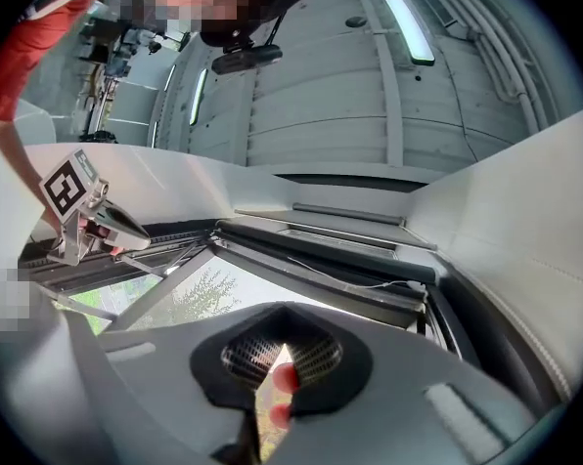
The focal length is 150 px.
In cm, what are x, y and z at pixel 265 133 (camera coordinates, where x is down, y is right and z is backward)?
(-120.8, -30.5, -158.6)

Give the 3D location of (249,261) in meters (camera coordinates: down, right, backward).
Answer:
(0.088, -0.125, -0.435)

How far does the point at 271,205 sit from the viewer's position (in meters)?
0.87

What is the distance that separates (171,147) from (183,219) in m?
3.56

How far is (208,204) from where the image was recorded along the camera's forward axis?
51.9 cm

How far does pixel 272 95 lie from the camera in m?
1.43

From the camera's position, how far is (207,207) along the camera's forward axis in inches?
20.38

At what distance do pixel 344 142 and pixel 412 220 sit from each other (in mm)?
924

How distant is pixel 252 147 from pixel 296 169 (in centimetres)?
90.2

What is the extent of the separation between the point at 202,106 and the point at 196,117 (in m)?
0.74

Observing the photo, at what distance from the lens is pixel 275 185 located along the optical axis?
0.86m

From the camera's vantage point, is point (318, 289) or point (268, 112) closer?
point (318, 289)

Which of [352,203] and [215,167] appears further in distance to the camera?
[352,203]

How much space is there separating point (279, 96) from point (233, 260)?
194.3cm

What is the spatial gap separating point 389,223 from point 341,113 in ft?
3.59

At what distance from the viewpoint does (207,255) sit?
0.51 meters

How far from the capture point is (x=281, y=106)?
4.620 feet

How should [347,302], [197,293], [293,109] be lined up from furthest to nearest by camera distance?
[293,109] → [197,293] → [347,302]

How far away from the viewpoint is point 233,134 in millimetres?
1589

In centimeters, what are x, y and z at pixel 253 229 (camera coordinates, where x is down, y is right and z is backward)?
(-1.1, -12.2, -47.3)

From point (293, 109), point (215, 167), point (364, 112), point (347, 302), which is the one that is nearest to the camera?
point (347, 302)

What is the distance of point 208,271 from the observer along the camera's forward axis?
46.8cm
